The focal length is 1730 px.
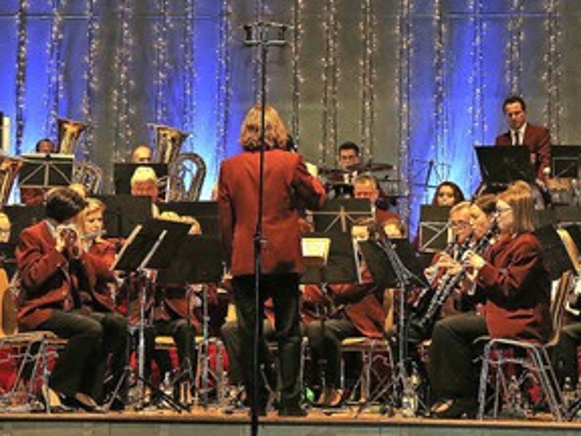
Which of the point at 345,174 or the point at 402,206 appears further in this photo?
the point at 402,206

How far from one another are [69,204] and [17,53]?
7.18m

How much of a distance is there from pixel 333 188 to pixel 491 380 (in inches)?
113

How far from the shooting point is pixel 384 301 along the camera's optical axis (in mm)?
11027

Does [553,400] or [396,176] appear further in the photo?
[396,176]

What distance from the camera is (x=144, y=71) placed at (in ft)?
54.8

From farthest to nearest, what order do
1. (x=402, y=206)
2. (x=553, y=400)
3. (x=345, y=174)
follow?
1. (x=402, y=206)
2. (x=345, y=174)
3. (x=553, y=400)

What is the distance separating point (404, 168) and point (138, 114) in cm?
262

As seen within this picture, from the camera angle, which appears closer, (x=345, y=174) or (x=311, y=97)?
(x=345, y=174)

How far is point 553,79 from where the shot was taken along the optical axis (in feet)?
53.8

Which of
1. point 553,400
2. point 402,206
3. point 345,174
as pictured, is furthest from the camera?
point 402,206

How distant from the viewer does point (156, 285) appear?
36.2 feet

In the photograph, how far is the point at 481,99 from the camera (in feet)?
54.0

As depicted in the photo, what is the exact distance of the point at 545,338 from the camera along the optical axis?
9860 mm

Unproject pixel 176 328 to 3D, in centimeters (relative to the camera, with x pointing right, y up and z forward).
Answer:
(-73, -70, 1103)

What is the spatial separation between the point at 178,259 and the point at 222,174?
60 centimetres

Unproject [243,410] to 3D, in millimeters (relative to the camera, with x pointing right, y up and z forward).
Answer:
(-280, -1139, 10194)

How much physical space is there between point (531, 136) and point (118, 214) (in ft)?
13.6

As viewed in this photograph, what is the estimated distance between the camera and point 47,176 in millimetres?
12537

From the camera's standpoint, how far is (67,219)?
33.0 feet

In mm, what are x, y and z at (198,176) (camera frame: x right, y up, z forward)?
(-730, 329, 13707)

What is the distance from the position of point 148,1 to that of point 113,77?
2.72ft

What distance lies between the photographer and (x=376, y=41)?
16.5m
